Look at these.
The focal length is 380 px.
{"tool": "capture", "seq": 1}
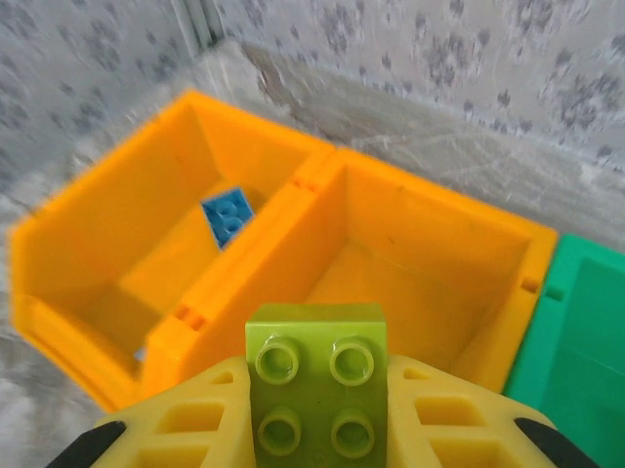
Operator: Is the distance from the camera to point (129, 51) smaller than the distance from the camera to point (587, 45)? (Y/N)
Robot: N
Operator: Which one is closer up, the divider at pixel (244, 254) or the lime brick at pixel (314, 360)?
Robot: The lime brick
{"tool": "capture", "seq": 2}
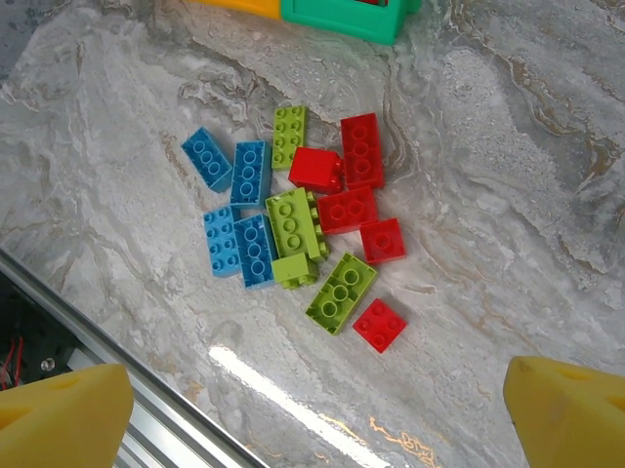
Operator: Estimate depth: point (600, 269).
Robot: 0.28 m
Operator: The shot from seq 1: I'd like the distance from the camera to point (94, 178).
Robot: 0.22 m
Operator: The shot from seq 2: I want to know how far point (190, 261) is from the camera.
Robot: 0.39 m
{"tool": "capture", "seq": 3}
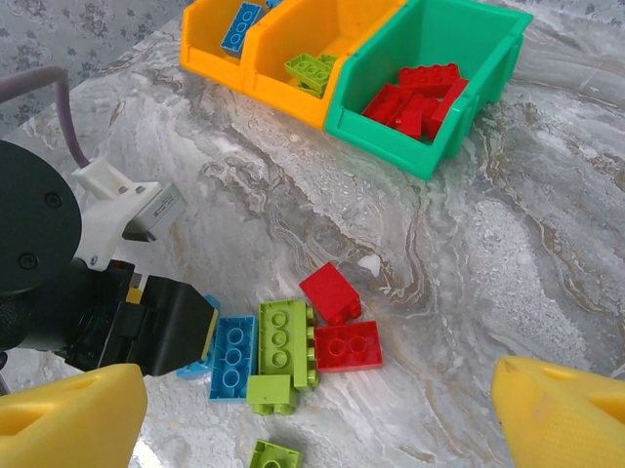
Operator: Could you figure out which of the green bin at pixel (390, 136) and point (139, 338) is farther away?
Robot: The green bin at pixel (390, 136)
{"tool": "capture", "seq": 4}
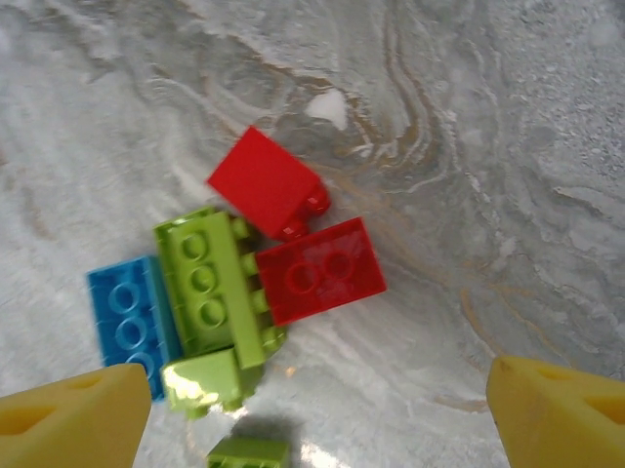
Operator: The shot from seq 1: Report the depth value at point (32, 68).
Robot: 0.37 m
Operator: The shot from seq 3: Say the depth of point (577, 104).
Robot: 0.39 m
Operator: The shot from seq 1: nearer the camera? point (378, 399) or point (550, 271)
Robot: Point (378, 399)
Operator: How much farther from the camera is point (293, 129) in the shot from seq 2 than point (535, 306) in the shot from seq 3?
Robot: 0.07 m
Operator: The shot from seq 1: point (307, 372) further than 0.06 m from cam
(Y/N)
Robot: Y
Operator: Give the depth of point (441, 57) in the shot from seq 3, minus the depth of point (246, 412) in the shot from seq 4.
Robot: 0.25 m
